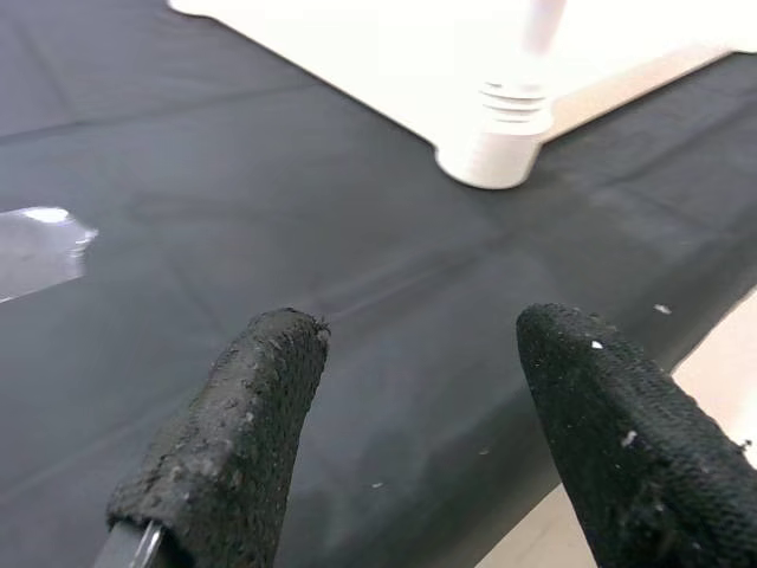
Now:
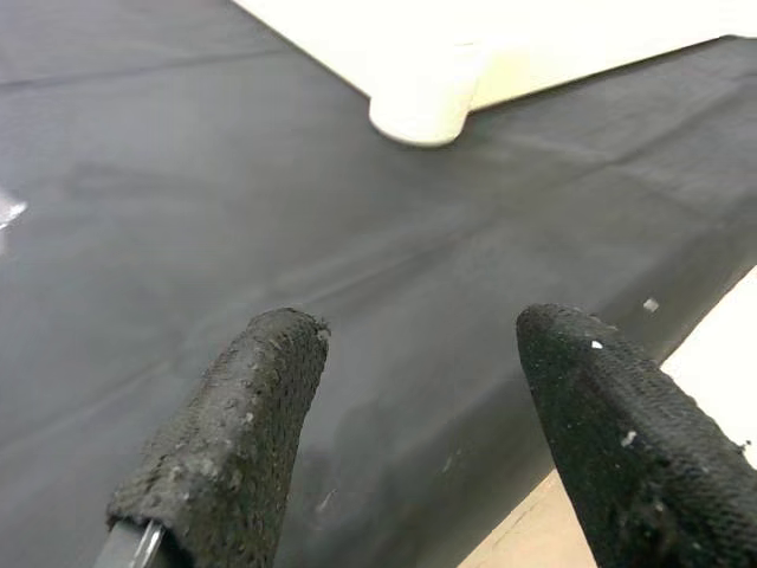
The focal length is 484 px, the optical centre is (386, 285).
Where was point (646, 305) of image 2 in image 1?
[658, 311]
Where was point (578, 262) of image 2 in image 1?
[595, 272]
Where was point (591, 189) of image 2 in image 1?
[605, 204]
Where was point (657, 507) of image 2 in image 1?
on the gripper
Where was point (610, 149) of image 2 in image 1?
[622, 166]
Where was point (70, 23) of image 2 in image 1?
[119, 63]
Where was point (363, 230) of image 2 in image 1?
[395, 246]
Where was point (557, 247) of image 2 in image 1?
[574, 259]
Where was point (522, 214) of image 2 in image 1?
[540, 229]
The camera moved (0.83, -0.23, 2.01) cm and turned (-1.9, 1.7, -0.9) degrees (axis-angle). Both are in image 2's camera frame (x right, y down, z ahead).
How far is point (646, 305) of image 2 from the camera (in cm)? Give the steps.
Same point in image 1: (658, 311)
Lens distortion: small
With the camera's turn undone = (658, 311) rotated by (1.9, -1.7, 0.9) degrees = (639, 299)
Disparity in x = 639 − 646 = -7 px, too small to triangulate
Depth by eye ≈ 22.7 cm
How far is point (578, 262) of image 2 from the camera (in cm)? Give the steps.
Same point in image 1: (595, 272)
Lens distortion: small
With the camera's turn undone = (595, 272) rotated by (1.9, -1.7, 0.9) degrees = (579, 259)
Disparity in y = 259 − 262 = -3 px, too small to triangulate
Depth by eye ≈ 23.3 cm
